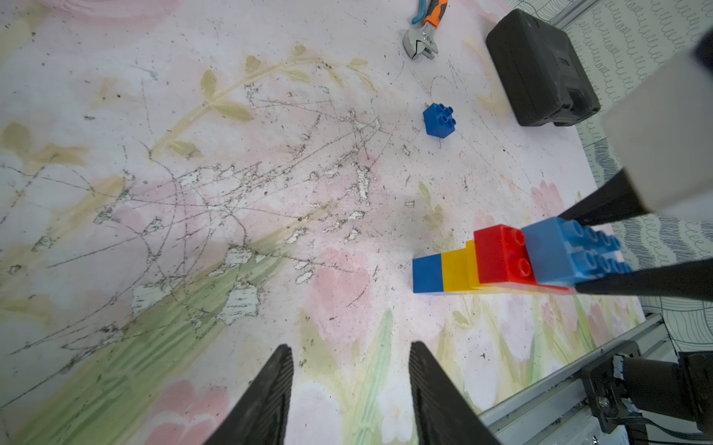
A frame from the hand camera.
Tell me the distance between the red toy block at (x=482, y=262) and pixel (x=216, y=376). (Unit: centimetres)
About 18.0 centimetres.
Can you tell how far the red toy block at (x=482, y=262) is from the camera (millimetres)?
About 157 millimetres.
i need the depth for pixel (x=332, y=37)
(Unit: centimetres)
About 28.6 centimetres.
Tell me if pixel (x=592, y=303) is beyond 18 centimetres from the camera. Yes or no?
Yes.
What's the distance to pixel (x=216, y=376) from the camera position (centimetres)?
About 15.7 centimetres.
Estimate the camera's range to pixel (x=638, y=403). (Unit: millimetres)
About 333 millimetres.
